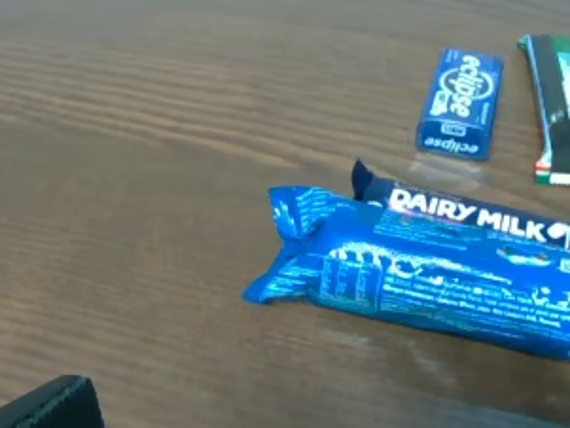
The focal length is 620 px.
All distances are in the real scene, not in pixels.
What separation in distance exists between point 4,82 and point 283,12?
190mm

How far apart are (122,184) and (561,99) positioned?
246 millimetres

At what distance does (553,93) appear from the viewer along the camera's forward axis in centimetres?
33.8

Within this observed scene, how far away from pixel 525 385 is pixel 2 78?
1.171 feet

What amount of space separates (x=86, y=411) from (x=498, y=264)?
0.175 metres

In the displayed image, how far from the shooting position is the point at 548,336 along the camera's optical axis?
230mm

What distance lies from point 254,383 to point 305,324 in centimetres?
3.3

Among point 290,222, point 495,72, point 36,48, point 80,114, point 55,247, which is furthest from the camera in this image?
point 36,48

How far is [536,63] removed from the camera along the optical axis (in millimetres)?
362

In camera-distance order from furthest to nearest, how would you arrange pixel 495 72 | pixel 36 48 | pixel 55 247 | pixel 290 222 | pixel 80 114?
pixel 36 48
pixel 80 114
pixel 495 72
pixel 55 247
pixel 290 222

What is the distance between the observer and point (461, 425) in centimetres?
23.2

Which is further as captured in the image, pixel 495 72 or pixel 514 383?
pixel 495 72

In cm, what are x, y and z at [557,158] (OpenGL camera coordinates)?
(14.7, 3.0, -31.5)

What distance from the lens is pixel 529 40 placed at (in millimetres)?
385

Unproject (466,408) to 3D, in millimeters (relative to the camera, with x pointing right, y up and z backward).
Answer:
(72, -76, -236)

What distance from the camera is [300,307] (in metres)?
0.276

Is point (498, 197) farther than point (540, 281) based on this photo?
Yes

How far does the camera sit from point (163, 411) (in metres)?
0.248

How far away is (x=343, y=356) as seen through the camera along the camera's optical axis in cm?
25.7

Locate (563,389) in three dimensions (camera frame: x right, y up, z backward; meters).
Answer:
(0.113, -0.071, -0.237)

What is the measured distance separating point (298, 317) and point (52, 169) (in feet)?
0.543

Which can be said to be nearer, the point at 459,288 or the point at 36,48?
the point at 459,288

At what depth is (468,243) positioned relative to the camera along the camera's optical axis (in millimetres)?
240
